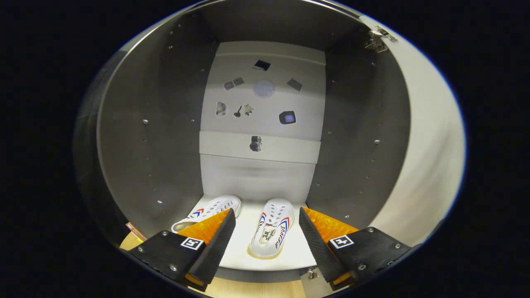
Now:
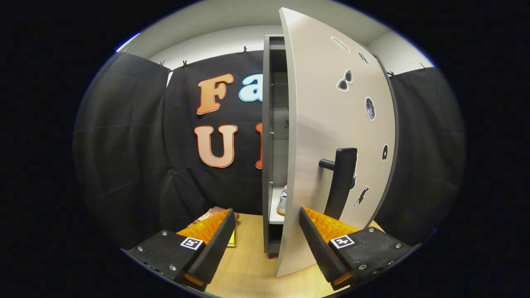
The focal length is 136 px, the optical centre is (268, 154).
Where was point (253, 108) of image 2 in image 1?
hidden
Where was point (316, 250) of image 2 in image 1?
on the gripper
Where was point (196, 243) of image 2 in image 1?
on the gripper
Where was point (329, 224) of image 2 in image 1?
on the gripper
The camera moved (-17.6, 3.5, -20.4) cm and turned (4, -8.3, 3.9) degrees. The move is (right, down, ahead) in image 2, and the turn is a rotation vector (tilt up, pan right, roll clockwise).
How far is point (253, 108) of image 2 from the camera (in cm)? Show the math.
In image 1: hidden, so can't triangulate
Depth by eye ≈ 71.0 cm
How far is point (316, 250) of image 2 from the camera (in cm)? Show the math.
In image 1: it moves with the camera, so can't triangulate
Depth by eye ≈ 7.6 cm
